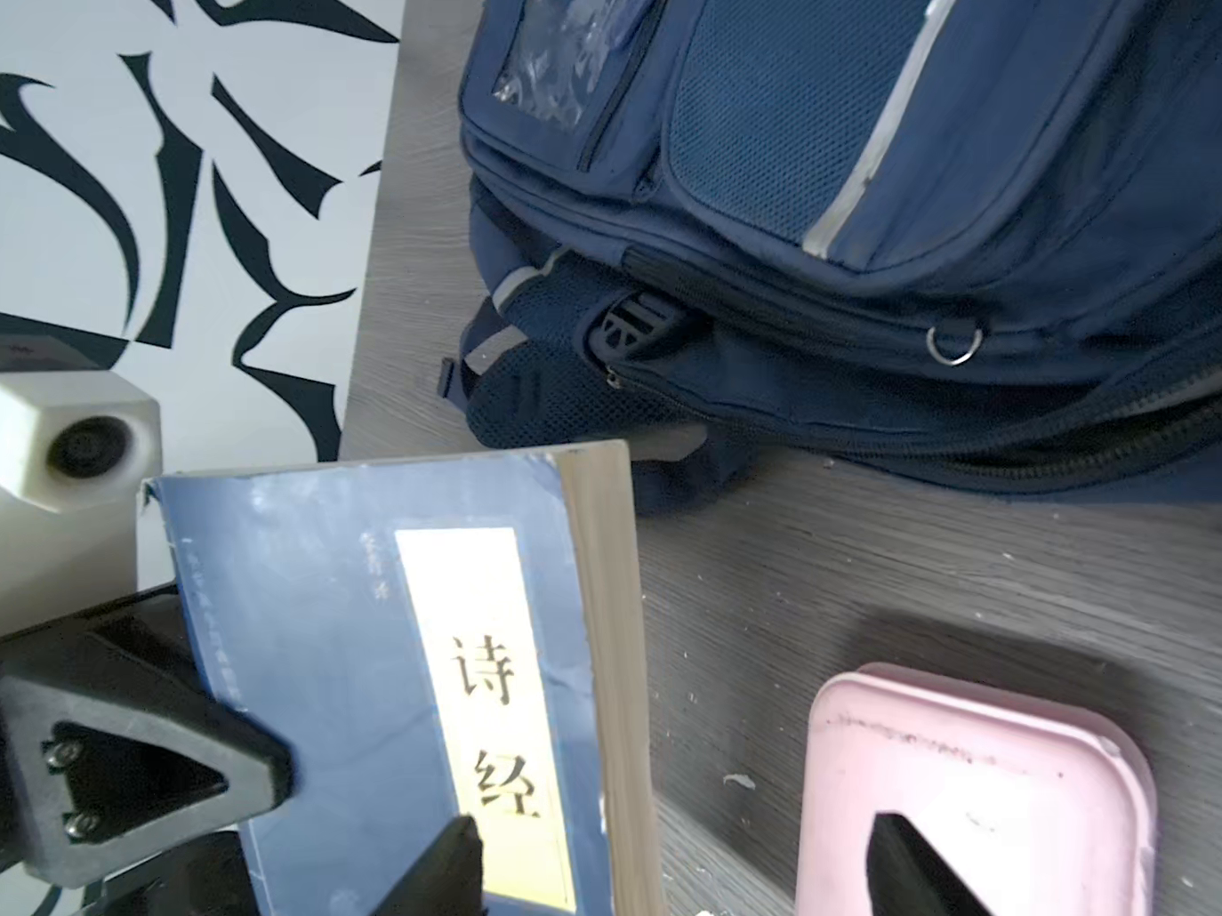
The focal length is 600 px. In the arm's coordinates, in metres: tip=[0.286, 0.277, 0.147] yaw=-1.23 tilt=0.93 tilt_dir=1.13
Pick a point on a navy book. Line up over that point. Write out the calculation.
Navy book: at (411, 603)
Spot straight below the gripper: (943, 735)
Error right in the image ≈ -0.073 m
Error up in the image ≈ 0.034 m
Image right, in the arm's axes = (cos(yaw), sin(yaw)) = (cos(-1.23), sin(-1.23)) = (0.334, -0.942)
Image up, in the arm's axes = (-sin(yaw), cos(yaw)) = (0.942, 0.334)
Move = error right * image right + error up * image up = -0.073 * (0.334, -0.942) + 0.034 * (0.942, 0.334) = (0.008, 0.080) m
Goal = tip + move = (0.286, 0.277) + (0.008, 0.080) = (0.294, 0.357) m
Length of the move = sqrt(0.008^2 + 0.080^2) = 0.080 m
Lined up before the move (within 0.02 m)? 0.080 >= 0.02, so no
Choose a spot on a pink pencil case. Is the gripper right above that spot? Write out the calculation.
Pink pencil case: at (1016, 777)
Spot straight below the gripper: (943, 735)
Error right in the image ≈ 0.019 m
Error up in the image ≈ -0.007 m
Image right, in the arm's axes = (cos(yaw), sin(yaw)) = (cos(-1.23), sin(-1.23)) = (0.334, -0.942)
Image up, in the arm's axes = (-sin(yaw), cos(yaw)) = (0.942, 0.334)
Move = error right * image right + error up * image up = 0.019 * (0.334, -0.942) + (-0.007) * (0.942, 0.334) = (0.000, -0.020) m
Goal = tip + move = (0.286, 0.277) + (0.000, -0.020) = (0.286, 0.257) m
Length of the move = sqrt(0.000^2 + (-0.020)^2) = 0.02000 m
Lined up (within 0.02 m)? 0.02000 >= 0.02, so no
